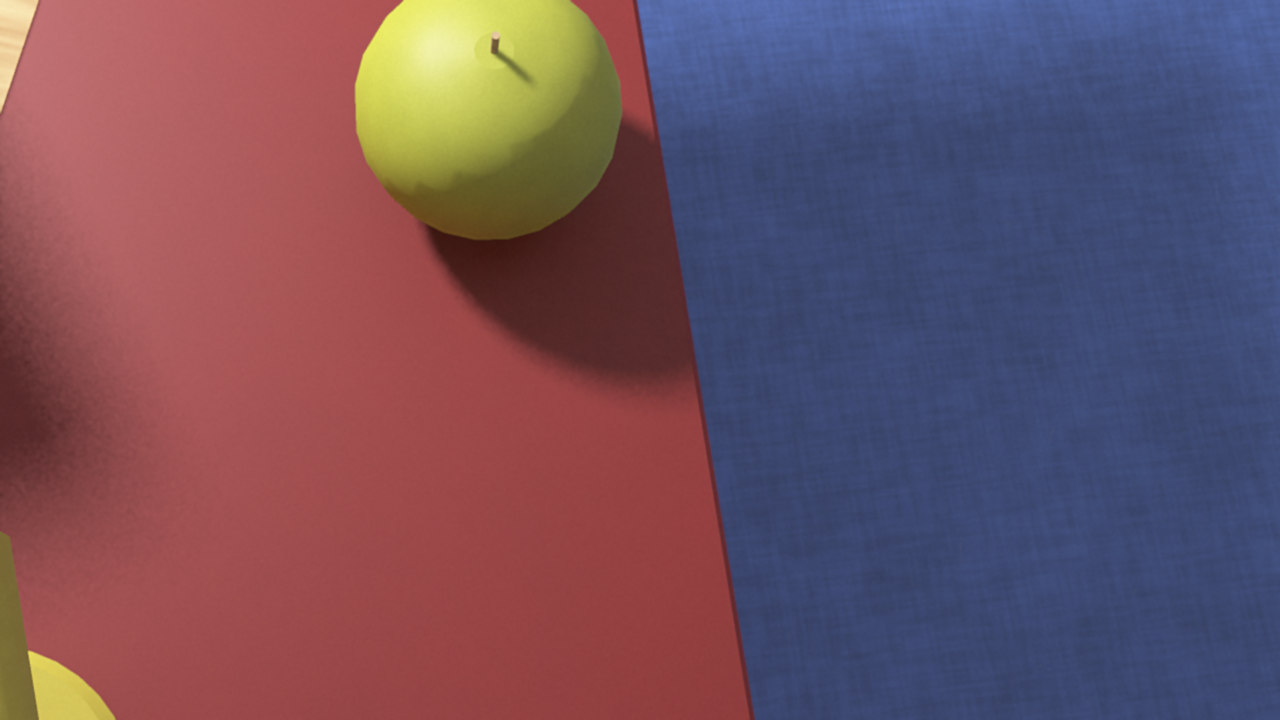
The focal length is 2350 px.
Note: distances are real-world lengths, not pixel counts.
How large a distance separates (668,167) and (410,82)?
3.011 ft

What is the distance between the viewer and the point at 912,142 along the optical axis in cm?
164.2

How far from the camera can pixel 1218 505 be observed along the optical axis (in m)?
1.576

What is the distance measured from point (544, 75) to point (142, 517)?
0.603ft

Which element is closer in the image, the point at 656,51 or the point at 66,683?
the point at 66,683

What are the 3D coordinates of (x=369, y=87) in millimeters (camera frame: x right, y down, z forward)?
(-83, -83, 717)

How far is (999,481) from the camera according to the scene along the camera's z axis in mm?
1566

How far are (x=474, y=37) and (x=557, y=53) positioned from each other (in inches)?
1.00

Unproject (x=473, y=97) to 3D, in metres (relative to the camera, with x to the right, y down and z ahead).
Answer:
(-0.050, -0.078, 0.699)

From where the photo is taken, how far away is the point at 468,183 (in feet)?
2.321

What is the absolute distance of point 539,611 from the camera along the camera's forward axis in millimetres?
726

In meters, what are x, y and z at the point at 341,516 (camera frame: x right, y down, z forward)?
(-0.093, 0.049, 0.730)

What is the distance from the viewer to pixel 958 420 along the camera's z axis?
1577 millimetres

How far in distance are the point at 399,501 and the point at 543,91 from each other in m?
0.136

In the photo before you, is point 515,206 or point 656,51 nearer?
point 515,206

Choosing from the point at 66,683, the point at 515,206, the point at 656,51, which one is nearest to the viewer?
the point at 66,683

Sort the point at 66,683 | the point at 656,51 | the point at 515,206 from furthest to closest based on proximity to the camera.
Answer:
the point at 656,51 → the point at 515,206 → the point at 66,683

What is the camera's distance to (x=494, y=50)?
2.295 feet

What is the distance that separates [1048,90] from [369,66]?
3.358 feet

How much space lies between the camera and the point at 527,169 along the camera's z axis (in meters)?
0.707

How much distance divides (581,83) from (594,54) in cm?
1.3

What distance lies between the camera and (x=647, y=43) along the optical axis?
1.646 metres
